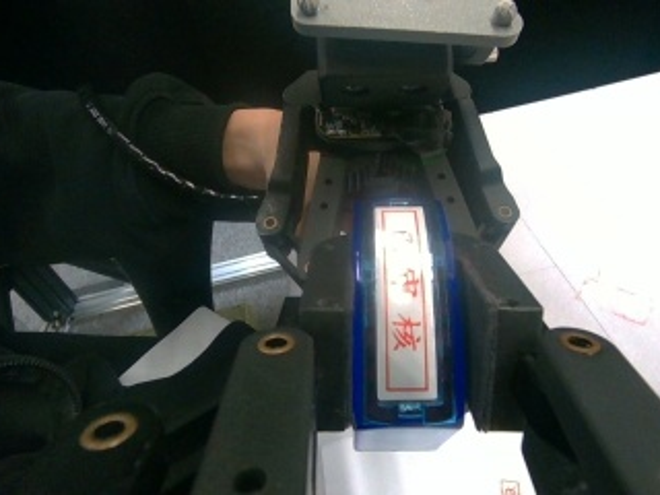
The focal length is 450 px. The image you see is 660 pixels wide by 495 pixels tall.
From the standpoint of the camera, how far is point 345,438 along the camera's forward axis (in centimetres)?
25.7

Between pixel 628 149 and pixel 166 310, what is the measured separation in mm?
471

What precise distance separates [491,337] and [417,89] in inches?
3.71

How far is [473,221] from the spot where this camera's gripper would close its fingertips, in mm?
61

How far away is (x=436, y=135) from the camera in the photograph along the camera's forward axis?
6.17 inches

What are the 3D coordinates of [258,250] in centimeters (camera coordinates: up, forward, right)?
(-1.0, 146.3, -22.6)

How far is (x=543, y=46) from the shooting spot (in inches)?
25.17

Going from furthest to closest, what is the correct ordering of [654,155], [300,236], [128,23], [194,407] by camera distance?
[128,23], [654,155], [300,236], [194,407]

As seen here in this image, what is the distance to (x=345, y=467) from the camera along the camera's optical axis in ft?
0.805

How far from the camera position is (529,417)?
0.237 ft

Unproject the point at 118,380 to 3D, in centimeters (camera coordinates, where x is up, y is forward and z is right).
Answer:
(-11.2, 38.7, -17.7)

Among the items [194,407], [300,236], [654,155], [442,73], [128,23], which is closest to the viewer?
[194,407]

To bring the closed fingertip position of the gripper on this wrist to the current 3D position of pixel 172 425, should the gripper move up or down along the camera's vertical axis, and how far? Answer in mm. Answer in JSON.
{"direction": "down", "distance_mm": 17}

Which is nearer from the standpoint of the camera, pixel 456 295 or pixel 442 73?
pixel 456 295

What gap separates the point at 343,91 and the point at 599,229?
0.918 feet

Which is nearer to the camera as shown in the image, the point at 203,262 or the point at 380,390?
the point at 380,390

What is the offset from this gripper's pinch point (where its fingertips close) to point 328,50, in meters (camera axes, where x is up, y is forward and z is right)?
(0.066, 0.020, -0.017)

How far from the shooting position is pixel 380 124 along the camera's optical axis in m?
0.159

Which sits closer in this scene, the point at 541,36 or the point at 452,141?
the point at 452,141

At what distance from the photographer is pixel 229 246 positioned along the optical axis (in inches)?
59.43

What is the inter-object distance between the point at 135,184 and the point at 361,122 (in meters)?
0.174

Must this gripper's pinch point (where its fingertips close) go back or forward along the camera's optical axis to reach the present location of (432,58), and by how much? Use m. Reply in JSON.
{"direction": "forward", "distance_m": 0.018}

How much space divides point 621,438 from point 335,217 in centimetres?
11.1

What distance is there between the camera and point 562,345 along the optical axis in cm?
6.8

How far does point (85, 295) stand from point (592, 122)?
1.642 metres

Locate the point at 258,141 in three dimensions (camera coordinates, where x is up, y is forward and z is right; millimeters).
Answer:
(58, 248, -38)

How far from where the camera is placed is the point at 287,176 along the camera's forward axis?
0.154 metres
